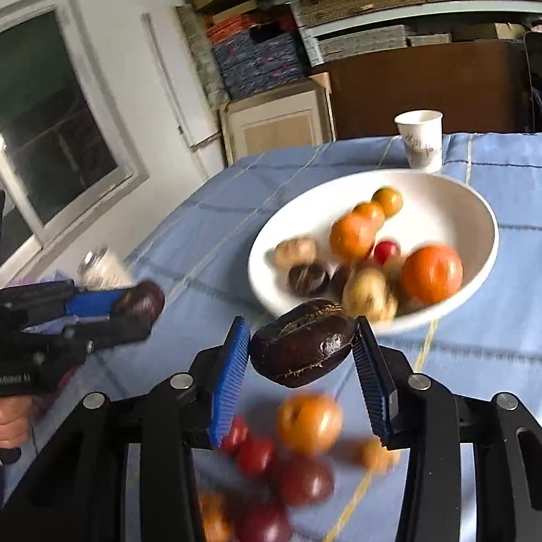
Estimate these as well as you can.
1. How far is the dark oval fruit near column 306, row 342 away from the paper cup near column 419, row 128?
About 38.1 centimeters, straight-line.
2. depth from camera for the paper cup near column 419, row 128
About 38.6 centimeters from the camera.
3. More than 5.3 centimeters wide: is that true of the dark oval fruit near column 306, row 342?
no
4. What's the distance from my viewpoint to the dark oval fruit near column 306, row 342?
About 10.9 centimeters from the camera.
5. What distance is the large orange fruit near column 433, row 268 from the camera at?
Roughly 19.8 centimeters from the viewpoint.
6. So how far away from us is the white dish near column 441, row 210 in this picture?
32.7 centimeters or so.
